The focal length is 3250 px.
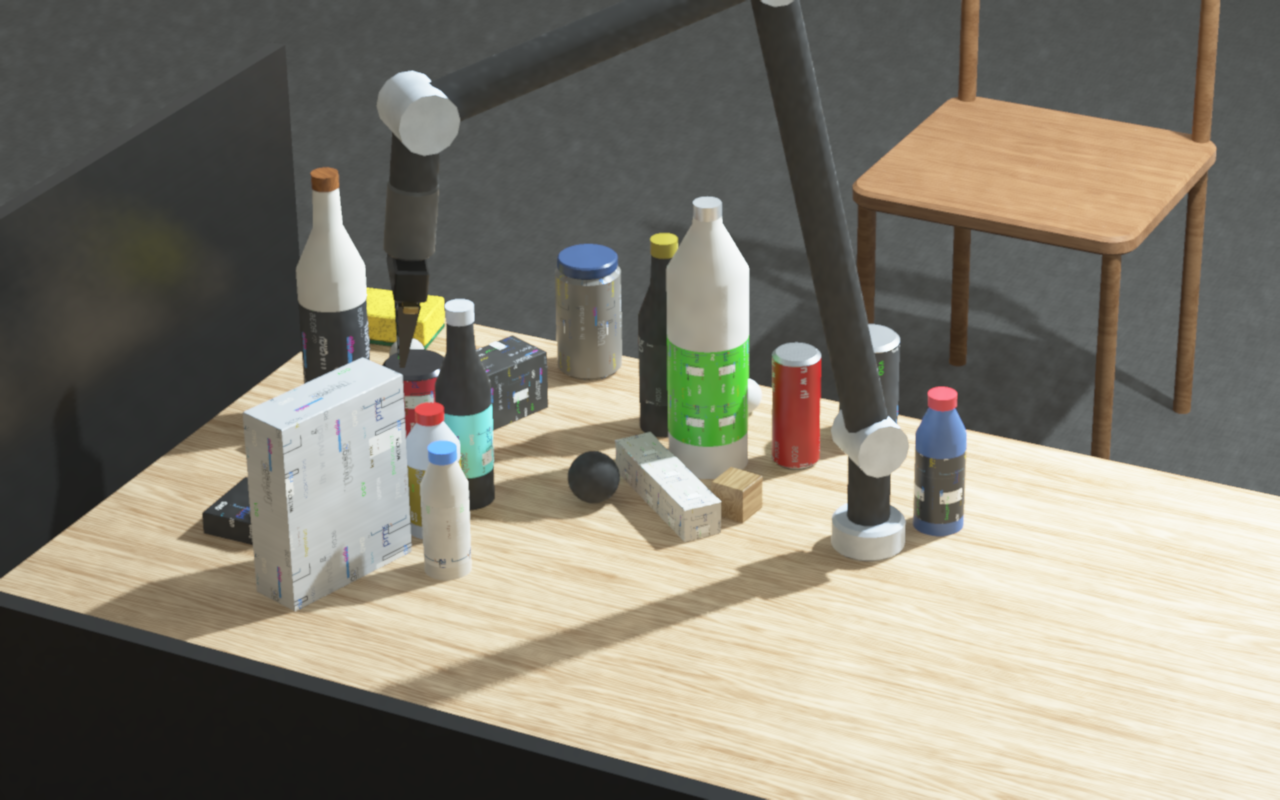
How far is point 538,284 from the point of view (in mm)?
5559

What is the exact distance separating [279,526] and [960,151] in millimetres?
1873

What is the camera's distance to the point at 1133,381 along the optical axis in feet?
17.079

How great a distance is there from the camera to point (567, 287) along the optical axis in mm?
3718

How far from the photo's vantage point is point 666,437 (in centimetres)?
364.3

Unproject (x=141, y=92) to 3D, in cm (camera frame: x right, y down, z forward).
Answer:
(-97.6, -60.2, 636.6)

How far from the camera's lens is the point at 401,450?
3362 millimetres

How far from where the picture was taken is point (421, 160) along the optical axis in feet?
9.809

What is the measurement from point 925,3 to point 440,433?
139.41 inches

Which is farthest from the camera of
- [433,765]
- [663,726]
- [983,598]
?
[983,598]

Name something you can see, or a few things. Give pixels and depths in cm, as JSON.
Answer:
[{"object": "bottle", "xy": [940, 467], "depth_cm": 339.9}]

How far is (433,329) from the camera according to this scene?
3862 millimetres

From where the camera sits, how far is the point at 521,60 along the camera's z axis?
299.5cm

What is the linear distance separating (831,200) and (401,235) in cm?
44.7

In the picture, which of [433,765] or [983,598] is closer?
[433,765]

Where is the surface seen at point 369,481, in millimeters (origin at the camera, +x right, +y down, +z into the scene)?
(-278, 84, 3340)

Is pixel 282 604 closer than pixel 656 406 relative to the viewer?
Yes

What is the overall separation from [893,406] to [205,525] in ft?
2.523
